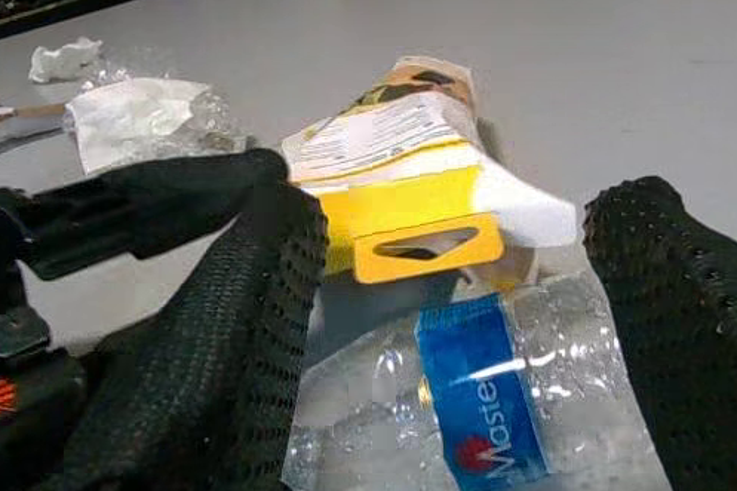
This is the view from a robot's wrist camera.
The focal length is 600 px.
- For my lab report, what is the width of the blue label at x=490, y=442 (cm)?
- ~2.2cm
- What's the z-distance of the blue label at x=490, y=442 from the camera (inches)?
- ~5.7in
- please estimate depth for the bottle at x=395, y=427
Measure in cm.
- ~15.3cm
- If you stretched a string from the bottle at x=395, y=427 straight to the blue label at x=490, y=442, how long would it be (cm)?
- ~2.5cm
